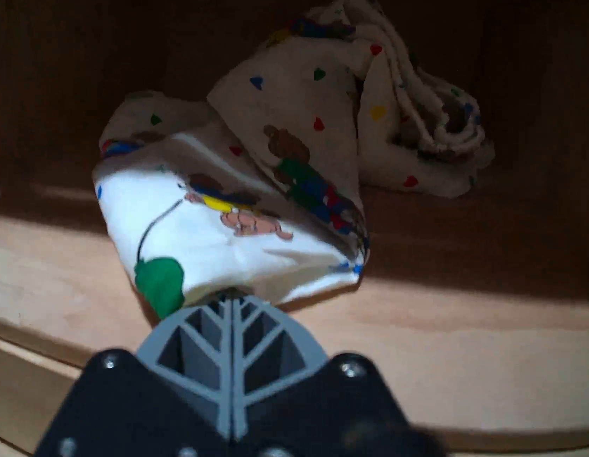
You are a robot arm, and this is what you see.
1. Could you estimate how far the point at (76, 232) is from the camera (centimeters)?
15.7 centimeters
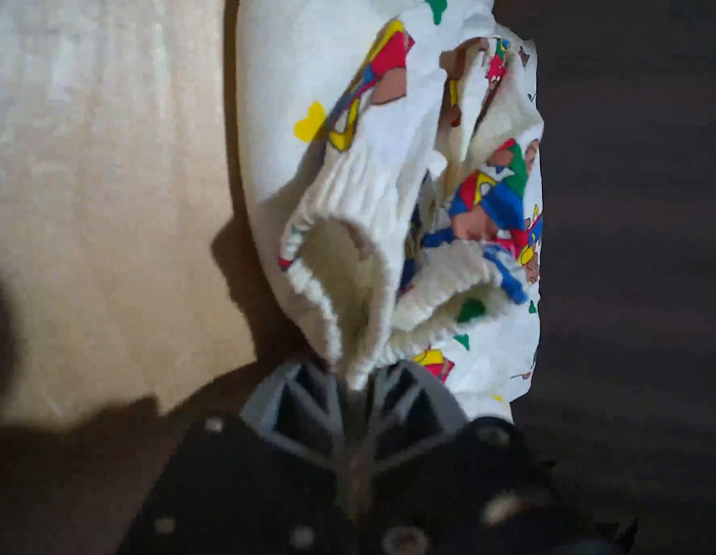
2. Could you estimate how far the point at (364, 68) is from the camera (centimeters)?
9.9 centimeters
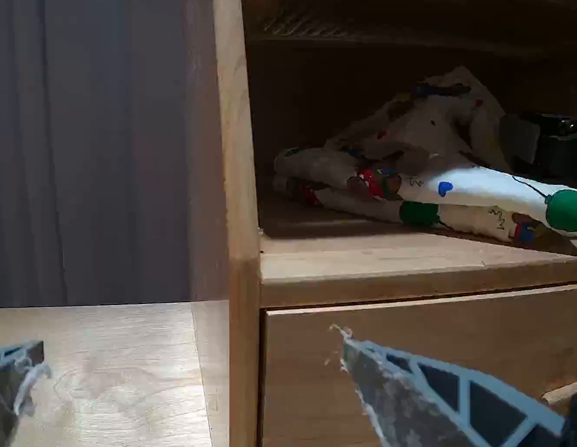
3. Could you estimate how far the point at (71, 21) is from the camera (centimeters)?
90.4 centimeters
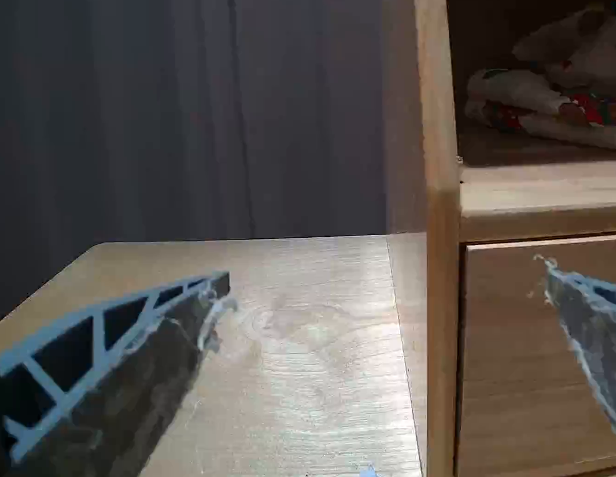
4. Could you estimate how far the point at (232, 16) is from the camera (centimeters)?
99.2 centimeters
